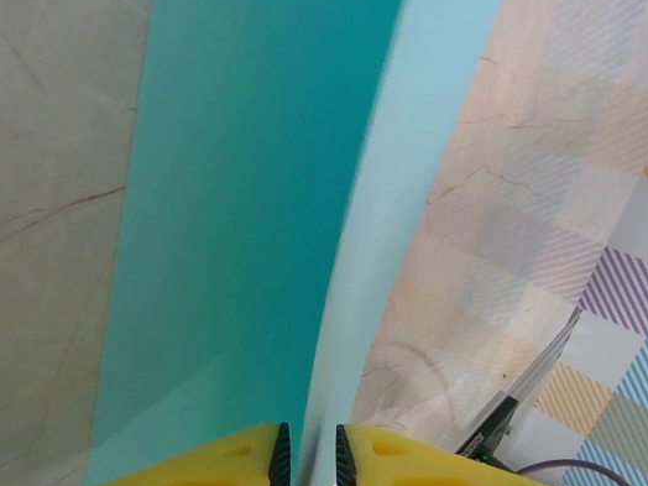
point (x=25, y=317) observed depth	2.7 inches
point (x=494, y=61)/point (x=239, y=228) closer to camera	Point (x=239, y=228)
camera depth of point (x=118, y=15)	2.4 inches
